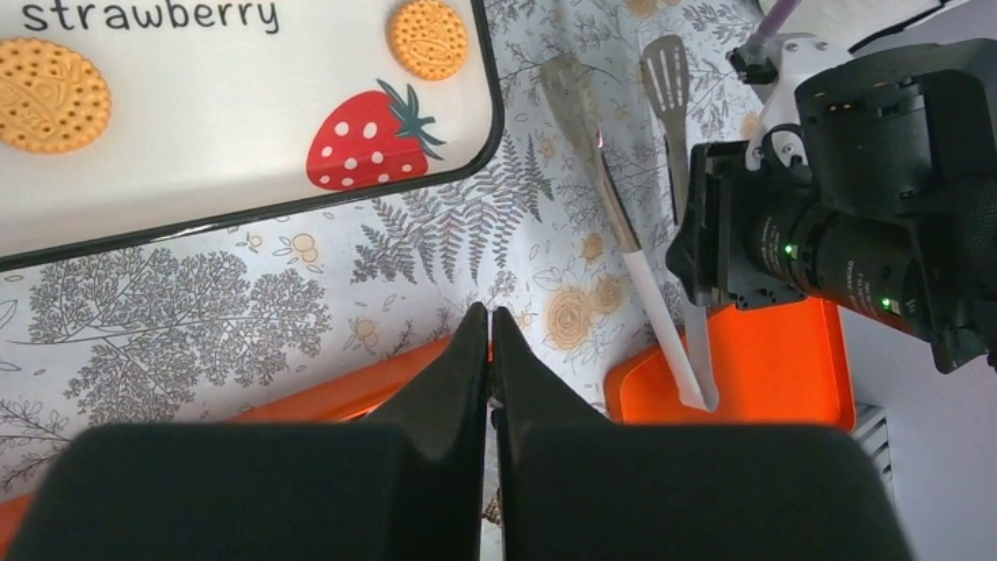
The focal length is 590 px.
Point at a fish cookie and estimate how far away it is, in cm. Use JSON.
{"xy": [34, 85], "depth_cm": 24.0}
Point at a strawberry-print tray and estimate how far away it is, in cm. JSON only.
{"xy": [267, 98], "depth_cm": 30.2}
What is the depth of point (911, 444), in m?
0.677
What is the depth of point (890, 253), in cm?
24.1
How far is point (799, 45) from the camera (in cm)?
30.4
